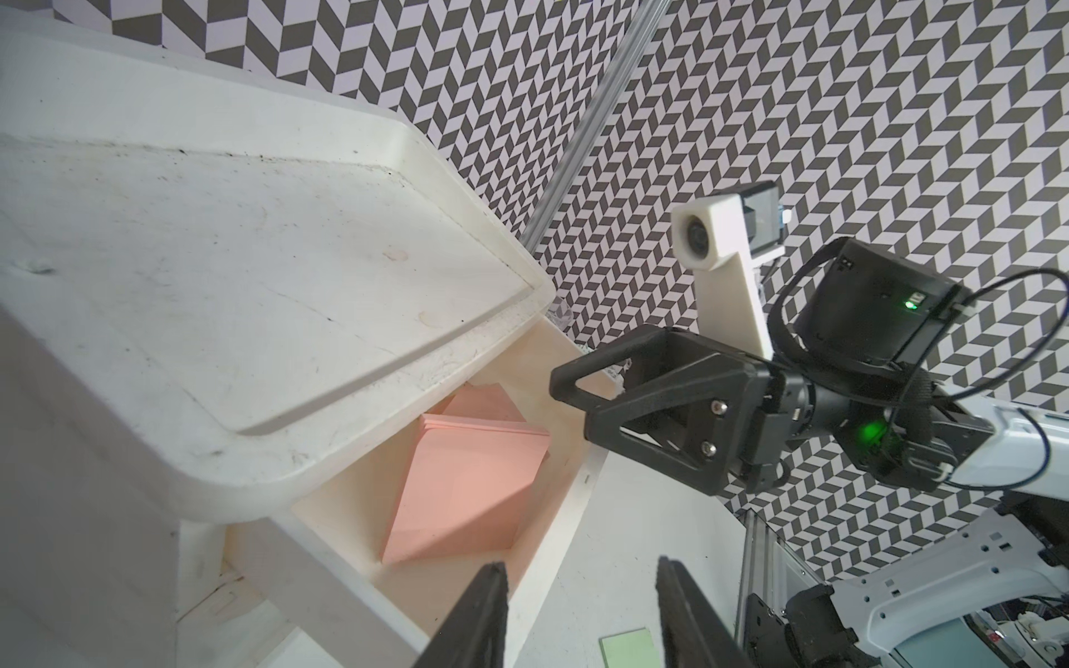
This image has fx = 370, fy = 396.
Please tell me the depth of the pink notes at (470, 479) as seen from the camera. 23.9 centimetres.
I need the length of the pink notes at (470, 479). 12.5 centimetres.
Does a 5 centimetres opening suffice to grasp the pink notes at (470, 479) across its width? No.
